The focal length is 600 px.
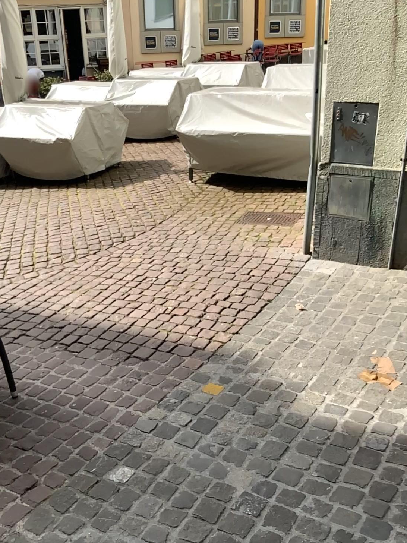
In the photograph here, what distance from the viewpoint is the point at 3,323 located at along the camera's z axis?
378cm

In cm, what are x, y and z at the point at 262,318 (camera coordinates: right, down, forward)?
(36, 29, 367)

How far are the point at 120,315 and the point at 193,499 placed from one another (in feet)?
5.91

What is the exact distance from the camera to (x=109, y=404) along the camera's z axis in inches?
113

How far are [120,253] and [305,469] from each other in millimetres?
2935

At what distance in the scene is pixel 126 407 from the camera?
2.84 meters

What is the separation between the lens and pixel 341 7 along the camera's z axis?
3760 millimetres

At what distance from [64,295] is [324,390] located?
6.78 ft

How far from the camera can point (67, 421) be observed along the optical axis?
108 inches

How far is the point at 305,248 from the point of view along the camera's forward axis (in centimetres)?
448

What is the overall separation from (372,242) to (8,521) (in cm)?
296

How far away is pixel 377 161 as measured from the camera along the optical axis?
12.9 ft

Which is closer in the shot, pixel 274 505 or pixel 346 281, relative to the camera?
pixel 274 505

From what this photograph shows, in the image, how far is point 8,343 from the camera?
11.6 feet

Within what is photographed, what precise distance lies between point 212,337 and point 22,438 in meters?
1.26

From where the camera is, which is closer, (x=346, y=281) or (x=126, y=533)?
(x=126, y=533)

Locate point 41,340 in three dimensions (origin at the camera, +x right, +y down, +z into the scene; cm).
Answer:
(-97, 42, 356)

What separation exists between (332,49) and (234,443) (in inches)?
103

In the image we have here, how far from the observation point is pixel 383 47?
12.2 feet

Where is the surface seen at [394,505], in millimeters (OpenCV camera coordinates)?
(686, 841, 2133)
